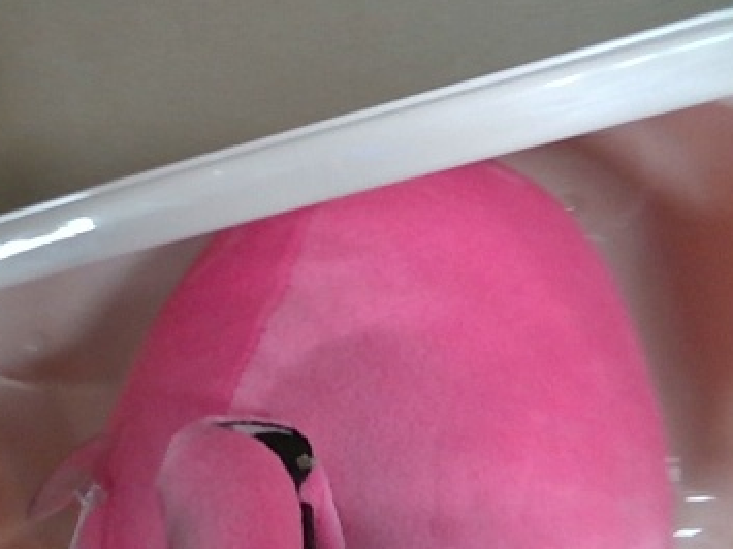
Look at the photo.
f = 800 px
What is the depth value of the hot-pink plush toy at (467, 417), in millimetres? 178 mm
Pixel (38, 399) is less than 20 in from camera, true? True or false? true
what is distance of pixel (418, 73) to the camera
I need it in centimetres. 26.7 cm
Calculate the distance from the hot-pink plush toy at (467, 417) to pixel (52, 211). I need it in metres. 0.097 m
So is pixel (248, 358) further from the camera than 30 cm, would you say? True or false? false
